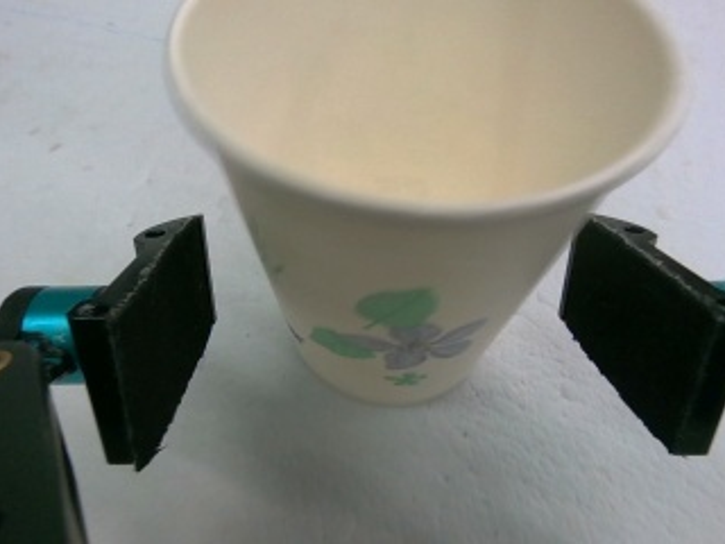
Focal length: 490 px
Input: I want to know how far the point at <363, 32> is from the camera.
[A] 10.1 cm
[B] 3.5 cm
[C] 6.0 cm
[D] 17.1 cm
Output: A
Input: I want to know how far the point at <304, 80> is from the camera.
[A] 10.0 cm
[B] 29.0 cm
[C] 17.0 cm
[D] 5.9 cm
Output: A
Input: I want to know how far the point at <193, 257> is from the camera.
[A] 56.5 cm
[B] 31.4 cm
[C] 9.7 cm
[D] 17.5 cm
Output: C
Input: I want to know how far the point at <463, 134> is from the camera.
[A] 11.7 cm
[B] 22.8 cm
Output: A
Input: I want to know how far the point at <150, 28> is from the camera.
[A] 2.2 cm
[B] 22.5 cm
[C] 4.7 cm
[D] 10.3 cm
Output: B
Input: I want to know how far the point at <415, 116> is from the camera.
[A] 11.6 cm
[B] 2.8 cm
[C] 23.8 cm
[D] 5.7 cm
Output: A
